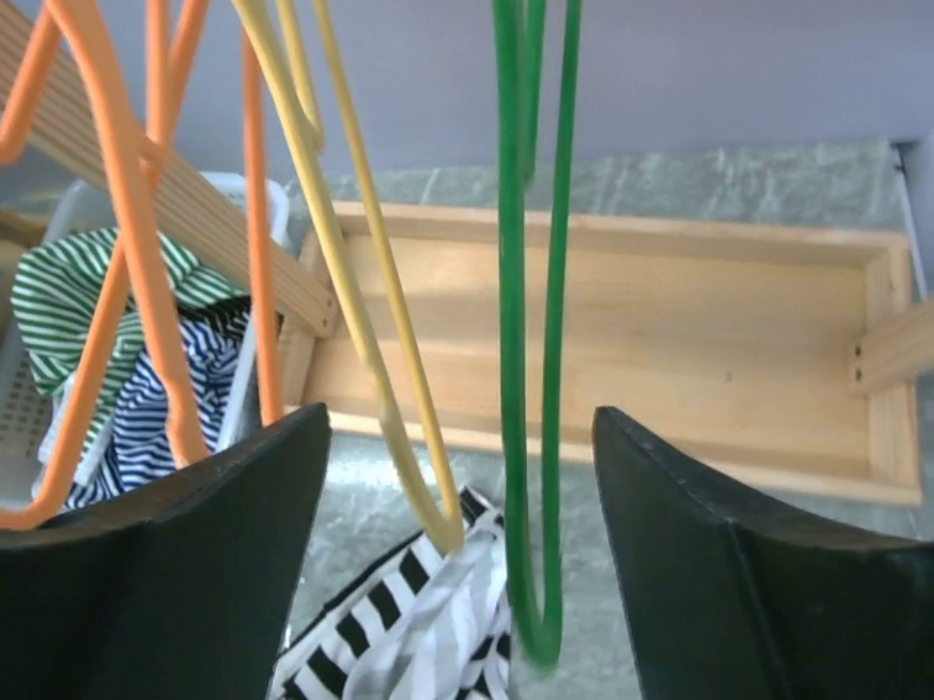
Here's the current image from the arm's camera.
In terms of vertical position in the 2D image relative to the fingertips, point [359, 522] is further down.
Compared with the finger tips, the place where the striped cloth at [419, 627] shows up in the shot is lower.
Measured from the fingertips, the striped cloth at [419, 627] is 399 millimetres away.
